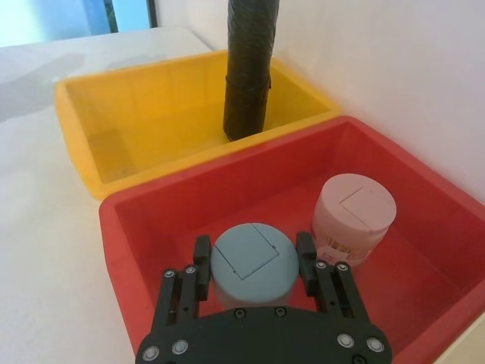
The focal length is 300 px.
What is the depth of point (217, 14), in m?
0.491
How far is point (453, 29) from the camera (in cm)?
21.1
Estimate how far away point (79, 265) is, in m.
0.238
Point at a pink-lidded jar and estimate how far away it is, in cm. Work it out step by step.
Location: (354, 215)
Edges: (315, 207), (386, 233)
Apparent size = √((386 − 315)² + (233 − 207)²) = 76 px
Actual size ≈ 4.5 cm
Depth = focal length × actual size / apparent size = 300 × 4.5 / 76 = 17.8 cm
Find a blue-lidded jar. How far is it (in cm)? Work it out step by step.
Location: (253, 261)
Edges: (211, 263), (298, 263)
Apparent size = 298 − 211 = 87 px
Actual size ≈ 4.7 cm
Depth = focal length × actual size / apparent size = 300 × 4.7 / 87 = 16.2 cm
